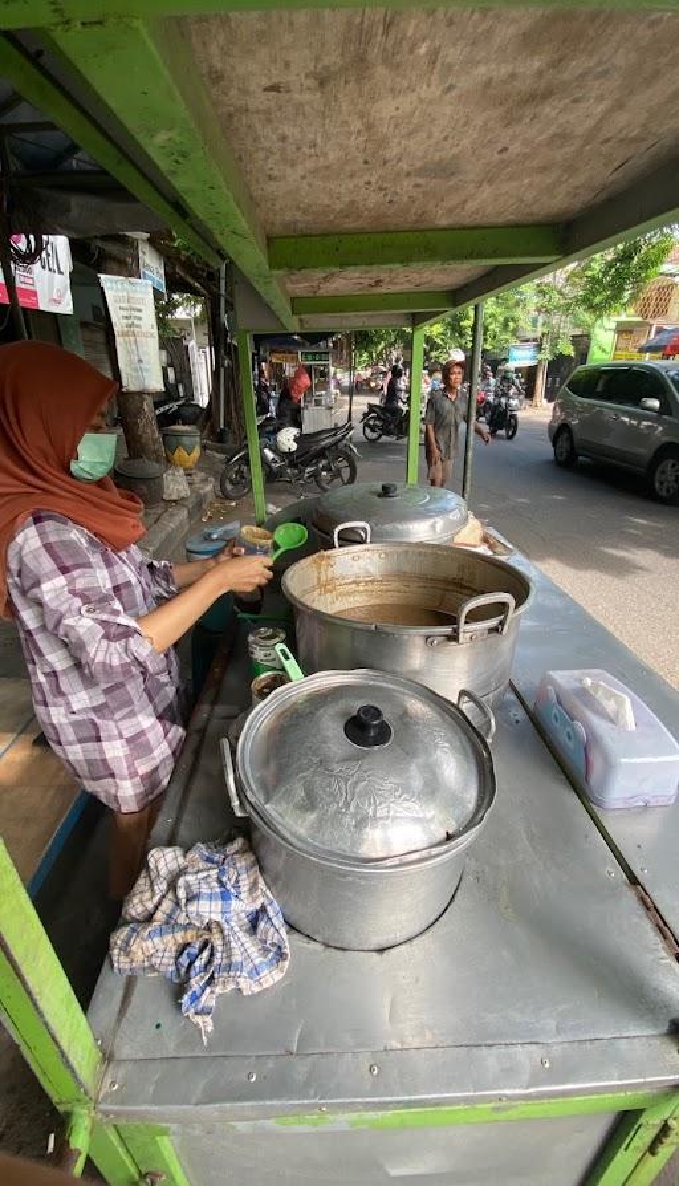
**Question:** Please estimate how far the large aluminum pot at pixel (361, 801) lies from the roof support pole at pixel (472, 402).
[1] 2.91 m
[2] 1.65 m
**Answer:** [1] 2.91 m

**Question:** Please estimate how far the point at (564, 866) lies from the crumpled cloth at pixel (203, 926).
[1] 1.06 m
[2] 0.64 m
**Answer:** [2] 0.64 m

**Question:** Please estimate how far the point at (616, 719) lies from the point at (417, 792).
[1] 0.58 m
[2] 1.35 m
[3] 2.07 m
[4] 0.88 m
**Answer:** [1] 0.58 m

